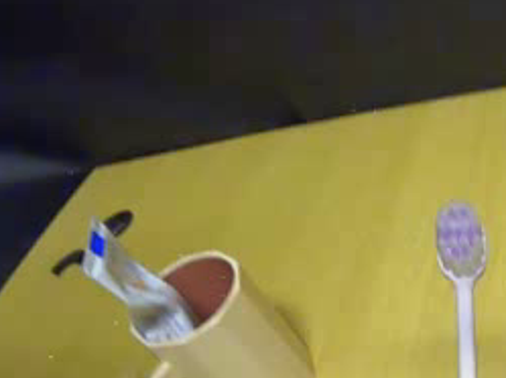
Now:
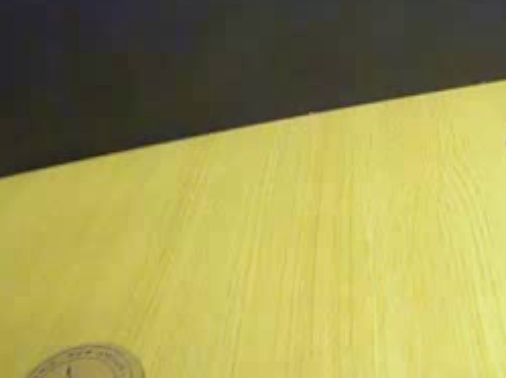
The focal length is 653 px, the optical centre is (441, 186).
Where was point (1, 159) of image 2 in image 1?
[397, 91]
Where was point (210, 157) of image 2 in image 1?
out of view
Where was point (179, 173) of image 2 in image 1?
out of view
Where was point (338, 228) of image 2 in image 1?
out of view
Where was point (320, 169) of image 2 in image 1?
out of view
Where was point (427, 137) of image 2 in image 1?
out of view
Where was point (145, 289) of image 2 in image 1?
out of view
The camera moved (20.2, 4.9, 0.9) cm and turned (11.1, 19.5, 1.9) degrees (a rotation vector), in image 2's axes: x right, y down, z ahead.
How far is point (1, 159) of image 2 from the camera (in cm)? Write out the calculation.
In image 1: (397, 91)
Lens distortion: too large to triangulate
Depth by eye ≈ 55.7 cm
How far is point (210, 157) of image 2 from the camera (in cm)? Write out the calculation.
In image 1: out of view, so can't triangulate
Depth by eye ≈ 53.1 cm
